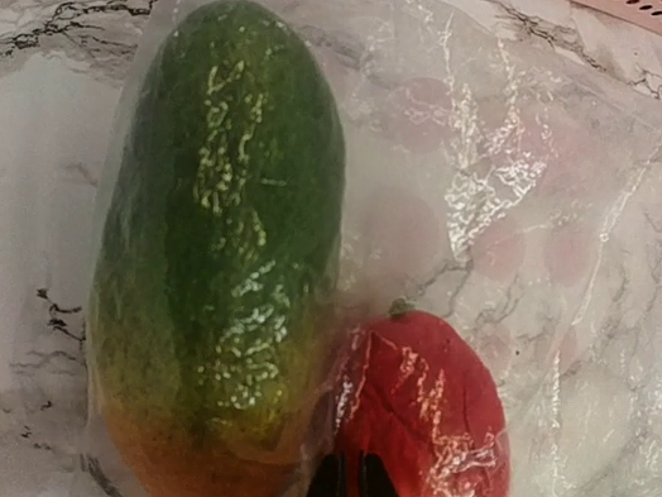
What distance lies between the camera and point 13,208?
10.7cm

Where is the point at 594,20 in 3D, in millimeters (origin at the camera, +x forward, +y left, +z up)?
(183, -146, 128)

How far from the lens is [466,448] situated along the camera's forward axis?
3.94 inches

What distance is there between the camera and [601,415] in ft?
0.576

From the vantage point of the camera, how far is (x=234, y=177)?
0.247 feet

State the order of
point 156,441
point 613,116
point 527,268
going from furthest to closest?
1. point 613,116
2. point 527,268
3. point 156,441

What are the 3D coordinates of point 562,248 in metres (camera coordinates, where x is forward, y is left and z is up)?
(0.166, -0.100, 0.000)

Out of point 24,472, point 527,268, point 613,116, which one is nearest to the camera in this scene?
point 24,472

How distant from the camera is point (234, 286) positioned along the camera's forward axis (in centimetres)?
7.4

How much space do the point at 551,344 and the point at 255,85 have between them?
6.17 inches

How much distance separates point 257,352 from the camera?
75 mm

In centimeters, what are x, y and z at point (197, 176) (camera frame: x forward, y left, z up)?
(7.4, 2.4, 1.3)

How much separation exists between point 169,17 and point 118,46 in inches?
0.78

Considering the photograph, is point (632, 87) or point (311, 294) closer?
point (311, 294)

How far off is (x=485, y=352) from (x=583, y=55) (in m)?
0.158

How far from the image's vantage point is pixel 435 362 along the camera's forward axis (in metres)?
0.106

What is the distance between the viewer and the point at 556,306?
16.5cm

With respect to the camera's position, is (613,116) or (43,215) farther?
(613,116)

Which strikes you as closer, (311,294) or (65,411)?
(311,294)

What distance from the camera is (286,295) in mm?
79

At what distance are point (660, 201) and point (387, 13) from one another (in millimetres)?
186

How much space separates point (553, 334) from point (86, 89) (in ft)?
0.658

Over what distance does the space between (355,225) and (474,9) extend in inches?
4.36
